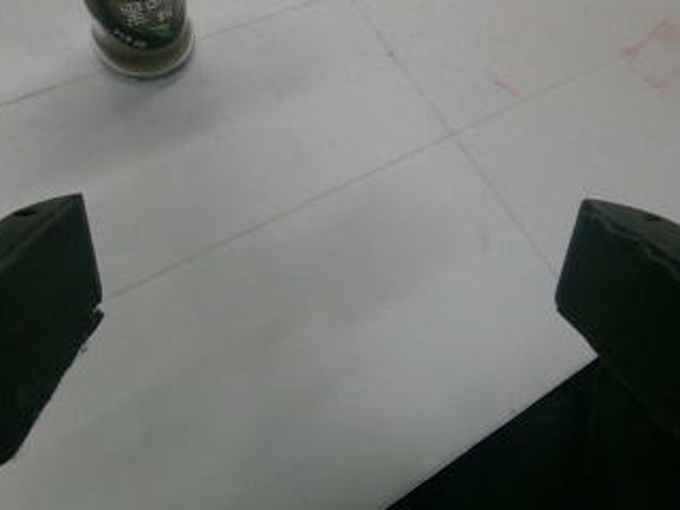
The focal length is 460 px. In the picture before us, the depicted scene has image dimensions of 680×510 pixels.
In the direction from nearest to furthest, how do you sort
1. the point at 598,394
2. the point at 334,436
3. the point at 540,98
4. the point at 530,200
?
the point at 334,436, the point at 598,394, the point at 530,200, the point at 540,98

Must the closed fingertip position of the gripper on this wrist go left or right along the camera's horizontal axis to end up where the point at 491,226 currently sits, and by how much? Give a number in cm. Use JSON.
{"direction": "right", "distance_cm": 6.8}

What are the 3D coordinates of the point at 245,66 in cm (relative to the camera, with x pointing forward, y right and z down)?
(20.3, -4.3, -8.4)

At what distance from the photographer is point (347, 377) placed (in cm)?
16.4

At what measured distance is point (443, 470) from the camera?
161mm

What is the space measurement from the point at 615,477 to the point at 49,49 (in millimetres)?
278

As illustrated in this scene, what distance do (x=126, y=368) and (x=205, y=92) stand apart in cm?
11.8

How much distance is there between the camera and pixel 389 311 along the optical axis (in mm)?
177

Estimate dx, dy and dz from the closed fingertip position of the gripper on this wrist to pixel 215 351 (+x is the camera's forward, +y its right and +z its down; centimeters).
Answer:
(5.0, -3.9, 3.8)

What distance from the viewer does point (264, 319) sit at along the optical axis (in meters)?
0.17

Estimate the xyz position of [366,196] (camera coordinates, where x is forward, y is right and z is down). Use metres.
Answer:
(0.192, 0.010, -0.024)

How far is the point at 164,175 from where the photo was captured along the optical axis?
17.7 cm

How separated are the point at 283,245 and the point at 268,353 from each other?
4.2cm

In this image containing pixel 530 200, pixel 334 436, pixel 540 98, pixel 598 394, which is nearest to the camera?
pixel 334 436

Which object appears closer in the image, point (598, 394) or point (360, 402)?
point (360, 402)

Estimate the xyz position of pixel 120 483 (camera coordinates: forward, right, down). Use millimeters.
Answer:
(137, -68, 71)

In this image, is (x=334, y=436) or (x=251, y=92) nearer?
(x=334, y=436)

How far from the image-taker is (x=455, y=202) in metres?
0.20

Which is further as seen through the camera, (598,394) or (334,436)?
(598,394)

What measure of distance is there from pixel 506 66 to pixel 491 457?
17.8 cm

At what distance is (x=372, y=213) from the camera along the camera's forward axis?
0.19m

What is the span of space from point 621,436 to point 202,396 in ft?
0.50

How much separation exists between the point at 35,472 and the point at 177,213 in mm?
97

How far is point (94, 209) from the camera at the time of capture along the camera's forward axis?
16.6cm

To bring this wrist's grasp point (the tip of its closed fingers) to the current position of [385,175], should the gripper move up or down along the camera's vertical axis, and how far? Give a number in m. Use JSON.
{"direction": "up", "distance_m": 0.029}

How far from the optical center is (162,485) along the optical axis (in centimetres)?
14.0

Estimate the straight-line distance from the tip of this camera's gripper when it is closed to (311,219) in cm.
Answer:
7.6
